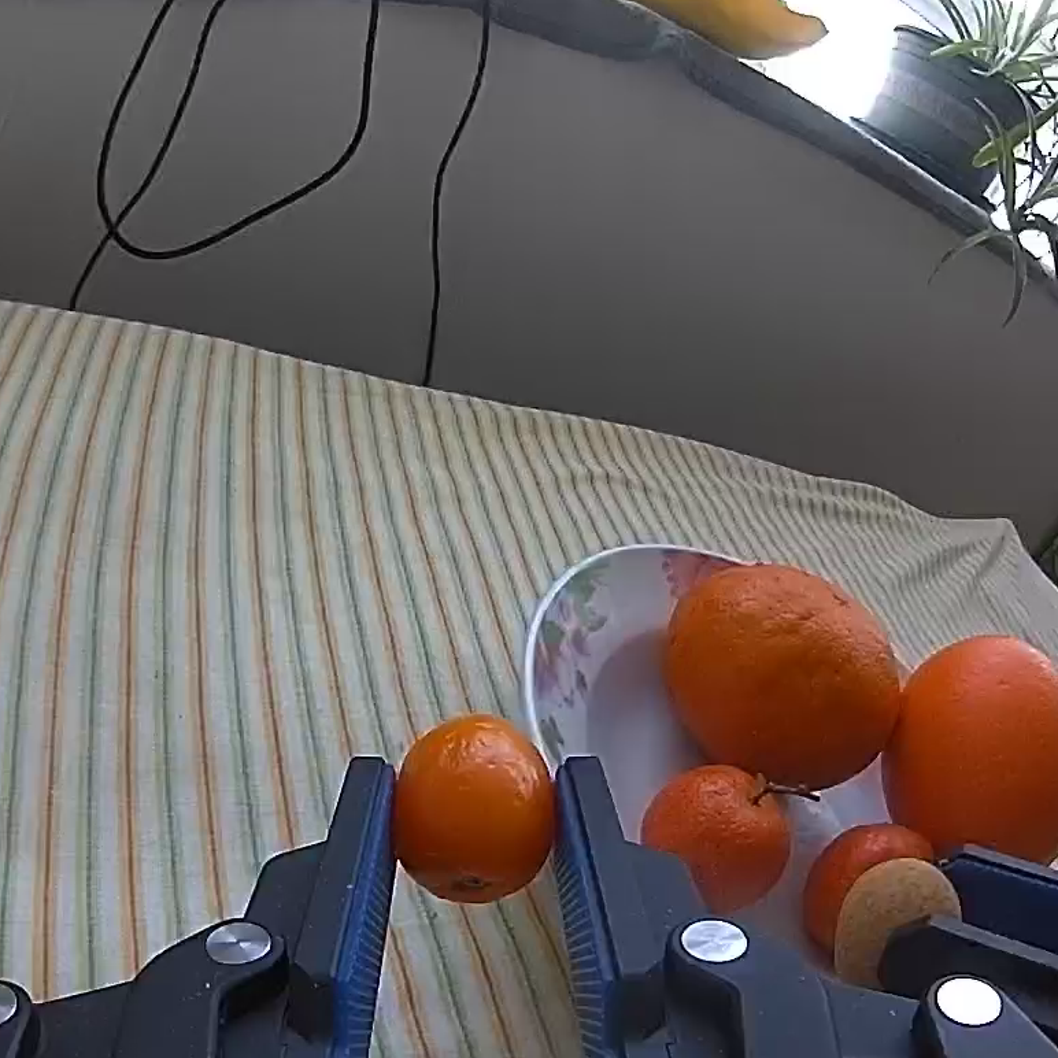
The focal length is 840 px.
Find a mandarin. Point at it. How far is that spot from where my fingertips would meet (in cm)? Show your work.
Where the fingertips would meet: pixel (474, 783), depth ~ 13.1 cm
Mandarin: pixel (472, 806), depth ~ 11.0 cm
Ahead = object depth - fingertip depth = 11.0 - 13.1 = -2.1 cm
Right of the fingertips ~ 0.0 cm
Down from the fingertips ~ -0.2 cm
Distance = sqrt(ahead**2 + right**2 + down**2) = sqrt((-2.1)**2 + 0.0**2 + (-0.2)**2) = 2.1 cm
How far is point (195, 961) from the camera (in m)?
0.074
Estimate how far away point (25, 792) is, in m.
0.162
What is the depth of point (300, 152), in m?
0.396
